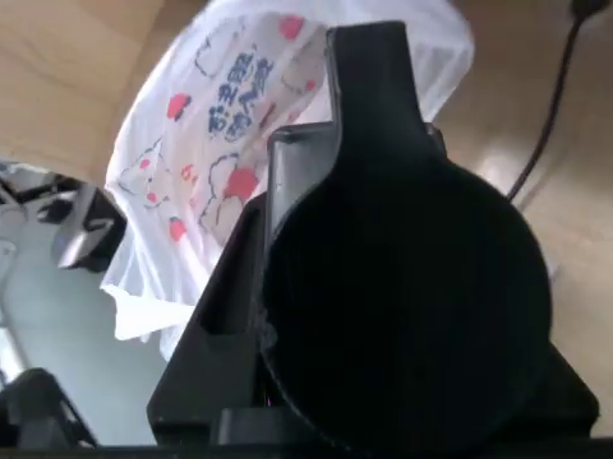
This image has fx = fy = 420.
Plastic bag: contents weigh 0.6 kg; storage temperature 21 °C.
Depth to the printed shopping bag at [213, 115], please. Report lengths in meters. Format: JSON
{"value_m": 0.41}
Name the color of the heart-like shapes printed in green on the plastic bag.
They're red or pink, not green.
How far does the camera sit from the spot at [33, 320] in meters? Format: JSON
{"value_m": 2.20}
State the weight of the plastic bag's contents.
The plastic bag's contents weigh 0.6 kg.
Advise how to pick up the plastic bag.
Pinch a loose edge and lift gently.
The printed shopping bag at [213, 115] from the spot at [562, 148], distance in meters? Format: JSON
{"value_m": 0.30}
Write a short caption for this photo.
A black object with a rounded end looms in front of a white printed plastic bag on a wooden surface.
If I'm looking through this camera, how far away is the spot at [138, 56] in meters? Format: JSON
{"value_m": 0.67}
